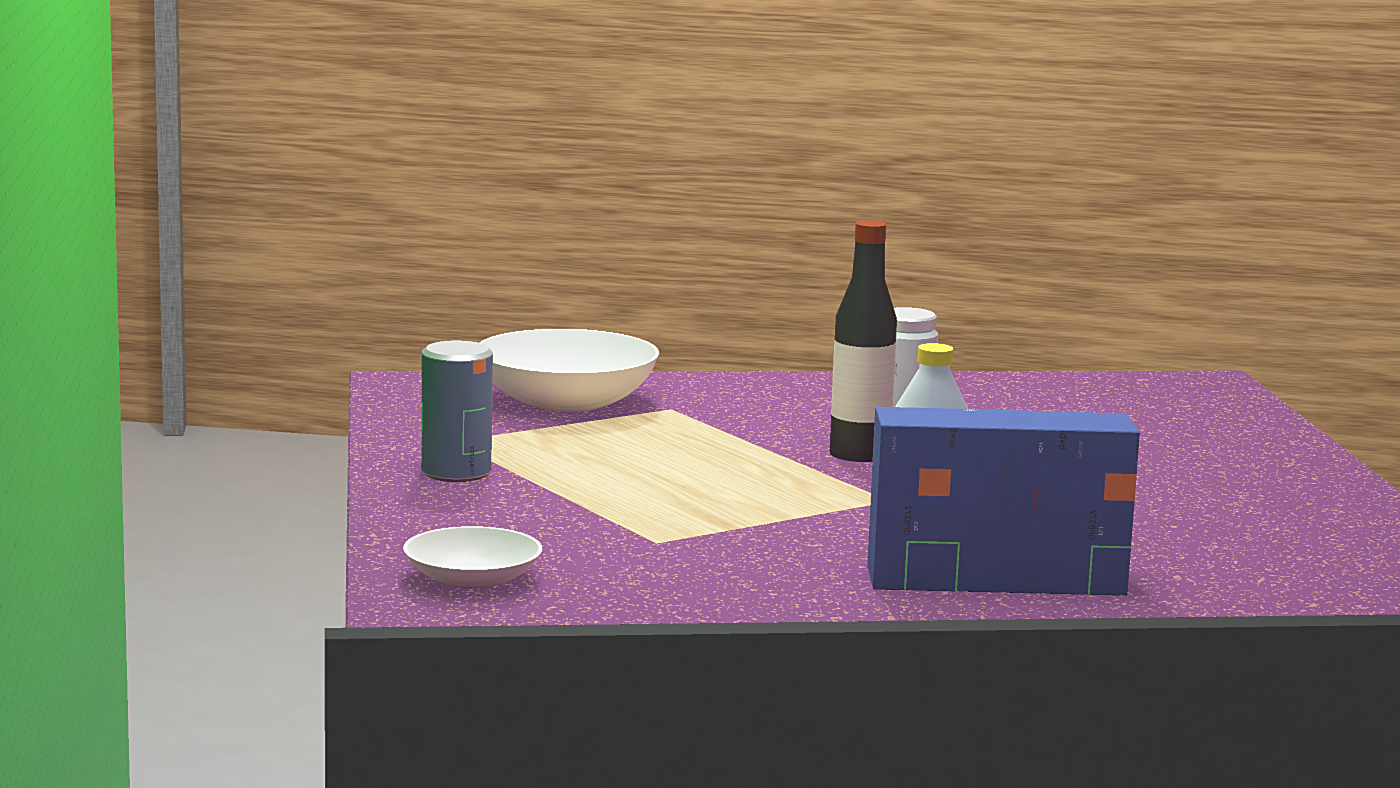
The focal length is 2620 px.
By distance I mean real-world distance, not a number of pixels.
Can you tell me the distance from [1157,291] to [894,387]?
9.227ft

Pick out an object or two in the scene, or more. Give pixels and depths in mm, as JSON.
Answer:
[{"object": "box", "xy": [1002, 501], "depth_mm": 2173}, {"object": "can", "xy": [456, 411], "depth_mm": 2431}]

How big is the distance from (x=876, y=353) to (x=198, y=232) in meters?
3.335

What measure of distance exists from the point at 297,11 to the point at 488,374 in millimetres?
3185

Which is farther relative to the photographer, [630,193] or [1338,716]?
[630,193]

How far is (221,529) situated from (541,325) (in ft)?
2.903

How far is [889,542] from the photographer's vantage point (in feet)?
7.155

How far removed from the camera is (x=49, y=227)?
2191mm

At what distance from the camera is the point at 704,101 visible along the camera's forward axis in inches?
212.25

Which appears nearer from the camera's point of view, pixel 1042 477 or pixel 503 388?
pixel 1042 477

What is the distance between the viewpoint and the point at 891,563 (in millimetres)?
2185

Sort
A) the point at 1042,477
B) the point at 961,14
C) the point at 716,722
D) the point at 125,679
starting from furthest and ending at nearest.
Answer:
1. the point at 961,14
2. the point at 125,679
3. the point at 1042,477
4. the point at 716,722

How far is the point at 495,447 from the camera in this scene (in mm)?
2569

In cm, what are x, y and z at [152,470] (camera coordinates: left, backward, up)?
(112.5, -539.2, -15.7)

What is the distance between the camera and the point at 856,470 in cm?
253.2

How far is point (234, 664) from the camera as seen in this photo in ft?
14.225

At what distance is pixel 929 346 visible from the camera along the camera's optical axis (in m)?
2.267

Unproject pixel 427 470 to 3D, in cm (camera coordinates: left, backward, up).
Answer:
(25.5, -245.7, -7.2)
